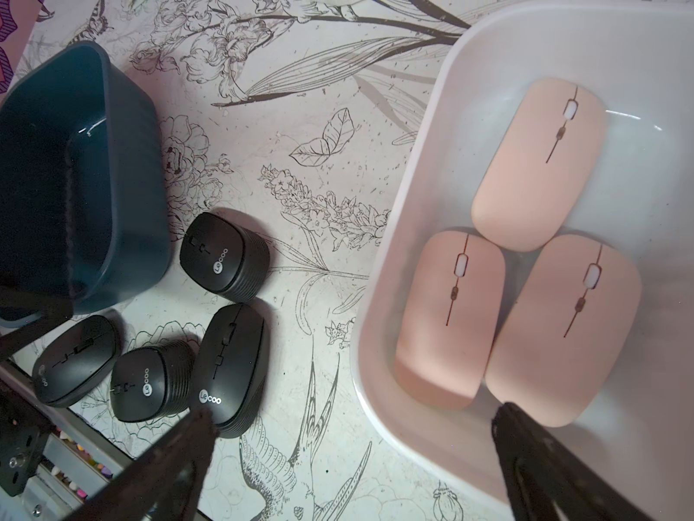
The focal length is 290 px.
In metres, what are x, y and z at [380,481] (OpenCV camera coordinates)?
(0.024, 0.148, 0.211)

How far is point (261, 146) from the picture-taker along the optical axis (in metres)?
0.288

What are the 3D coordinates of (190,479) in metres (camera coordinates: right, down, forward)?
(-0.045, 0.059, 0.086)

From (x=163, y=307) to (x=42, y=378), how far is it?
0.126m

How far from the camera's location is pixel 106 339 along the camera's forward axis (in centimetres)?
29.3

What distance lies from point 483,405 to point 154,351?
26.4cm

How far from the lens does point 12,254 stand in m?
0.286

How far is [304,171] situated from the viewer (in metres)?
0.268

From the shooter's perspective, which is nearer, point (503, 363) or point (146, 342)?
point (503, 363)

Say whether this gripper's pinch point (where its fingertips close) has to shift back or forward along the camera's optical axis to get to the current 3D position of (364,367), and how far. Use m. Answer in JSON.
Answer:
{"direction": "forward", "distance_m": 0.070}

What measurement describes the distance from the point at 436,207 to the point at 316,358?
0.476ft

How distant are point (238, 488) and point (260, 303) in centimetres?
14.0

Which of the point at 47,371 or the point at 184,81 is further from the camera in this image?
the point at 184,81

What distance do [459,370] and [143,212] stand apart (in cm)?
28.4

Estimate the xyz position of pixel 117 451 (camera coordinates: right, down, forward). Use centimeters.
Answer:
(-22.0, 17.1, 28.7)

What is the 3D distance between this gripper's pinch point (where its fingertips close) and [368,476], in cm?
15.3

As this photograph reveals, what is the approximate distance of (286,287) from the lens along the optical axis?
10.11 inches

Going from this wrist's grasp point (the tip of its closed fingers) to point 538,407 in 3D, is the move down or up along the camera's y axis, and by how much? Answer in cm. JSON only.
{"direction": "down", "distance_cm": 3.2}

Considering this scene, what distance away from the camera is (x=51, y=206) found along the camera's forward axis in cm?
32.8

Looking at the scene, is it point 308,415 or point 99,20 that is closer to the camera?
point 308,415

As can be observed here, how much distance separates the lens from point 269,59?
30.1 centimetres

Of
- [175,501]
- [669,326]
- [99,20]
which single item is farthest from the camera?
[99,20]

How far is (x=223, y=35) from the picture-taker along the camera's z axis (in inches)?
12.85

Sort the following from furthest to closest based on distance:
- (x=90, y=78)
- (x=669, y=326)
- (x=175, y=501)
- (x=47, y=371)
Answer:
(x=90, y=78) → (x=47, y=371) → (x=669, y=326) → (x=175, y=501)

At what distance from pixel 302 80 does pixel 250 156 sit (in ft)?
0.281

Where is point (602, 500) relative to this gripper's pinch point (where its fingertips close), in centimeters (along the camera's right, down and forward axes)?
(4.9, -0.4, -3.7)

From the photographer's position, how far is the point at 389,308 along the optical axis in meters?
0.196
